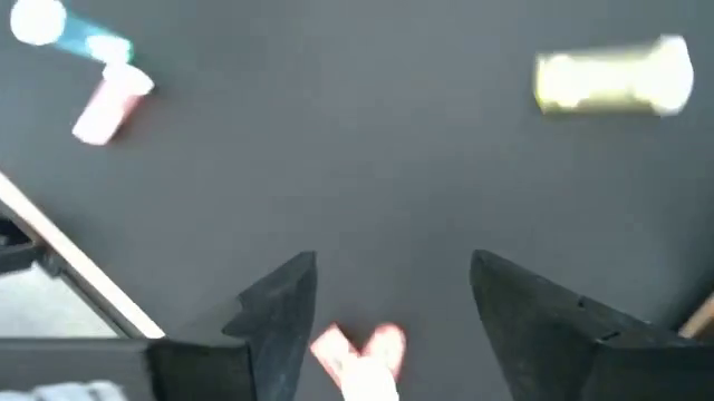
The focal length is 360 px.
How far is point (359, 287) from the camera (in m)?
0.25
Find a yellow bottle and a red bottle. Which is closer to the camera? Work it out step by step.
Yellow bottle: pixel (614, 78), depth ≈ 18.1 cm
Red bottle: pixel (386, 348), depth ≈ 22.5 cm
Comparison: 18.1 < 22.5
Answer: yellow bottle
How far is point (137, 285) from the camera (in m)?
0.29
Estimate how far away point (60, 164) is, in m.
0.31
